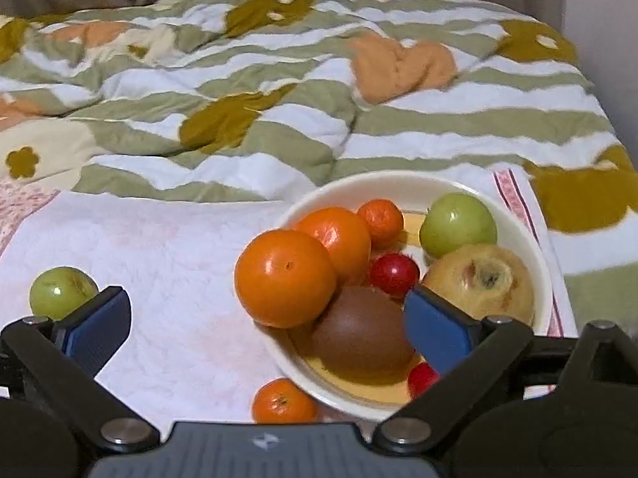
Grasp planning: width of the small orange fruit at (283, 276) (centimetres)? Answer in JSON. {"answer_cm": 5.8}
Let me know the depth of the small orange fruit at (283, 276). Measure in centimetres. Answer in JSON. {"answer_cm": 25.9}
What distance is there between the bowl at (415, 192) and the small orange fruit at (283, 276) (centimetres)? Answer in JSON. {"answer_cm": 15.5}
